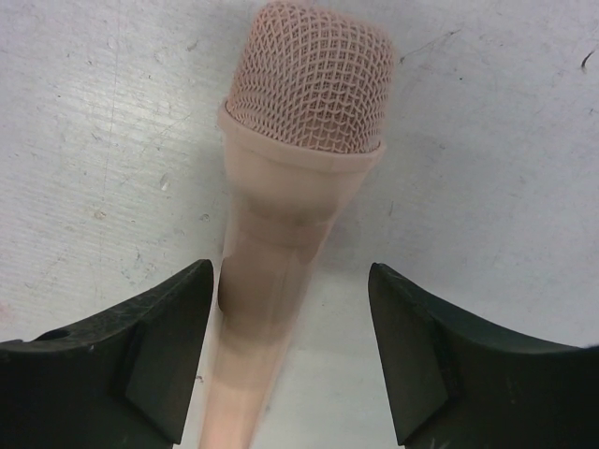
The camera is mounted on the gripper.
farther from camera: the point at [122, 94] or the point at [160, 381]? The point at [122, 94].
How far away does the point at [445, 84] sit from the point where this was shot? Approximately 13.0 centimeters.
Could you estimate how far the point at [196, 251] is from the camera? Approximately 16.0 centimeters.
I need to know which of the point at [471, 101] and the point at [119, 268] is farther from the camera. The point at [119, 268].
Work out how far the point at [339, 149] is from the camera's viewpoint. Approximately 9.3 centimeters.
